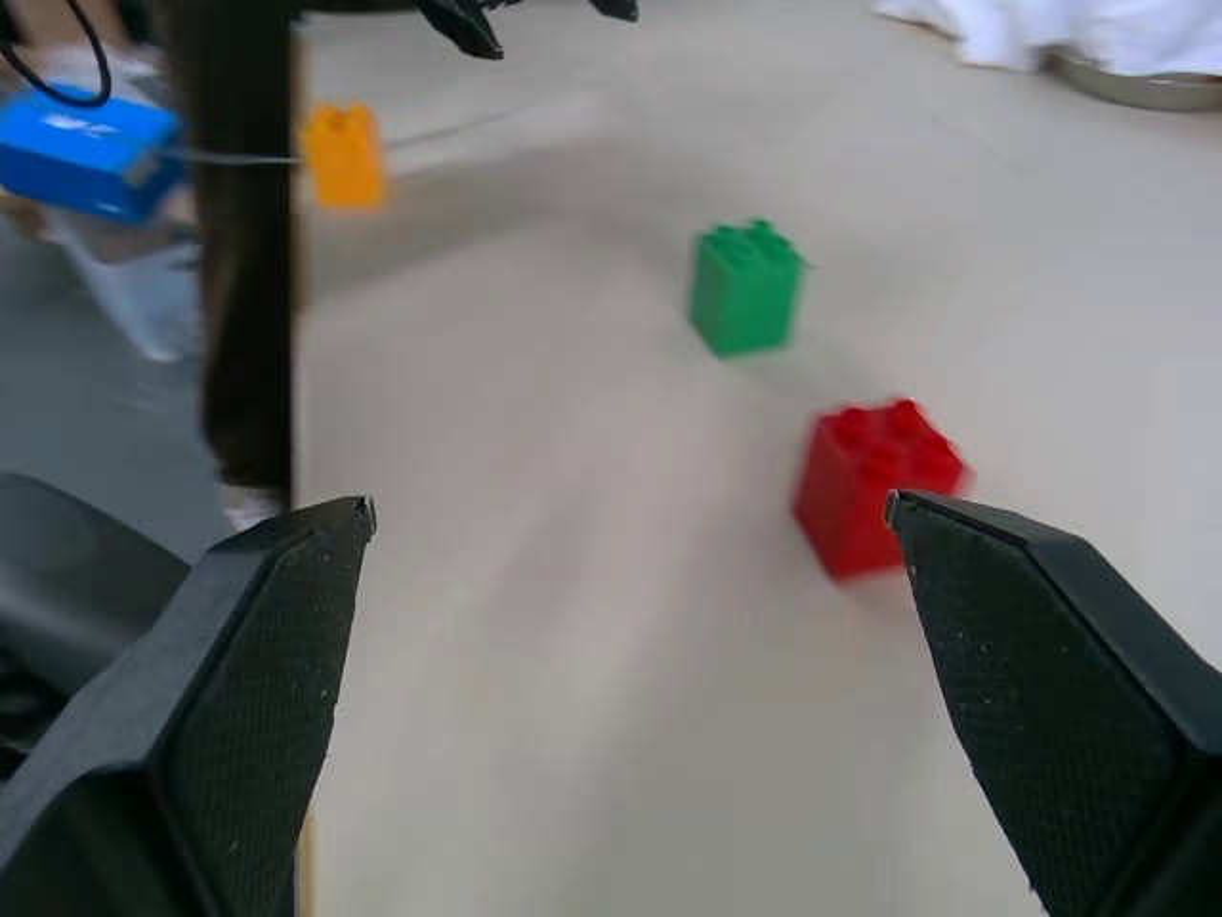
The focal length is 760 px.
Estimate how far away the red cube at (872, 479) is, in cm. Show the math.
True size ~ 4.6 cm
Endpoints: (806, 537), (935, 427)
Size in pixels = sqrt((935 - 806)**2 + (537 - 427)**2) = 170 px
Depth = focal length * true size / size in pixels = 760 * 4.6 / 170 = 20.6 cm
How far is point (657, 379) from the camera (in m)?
0.278
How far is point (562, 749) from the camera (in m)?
0.173
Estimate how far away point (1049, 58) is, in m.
0.555
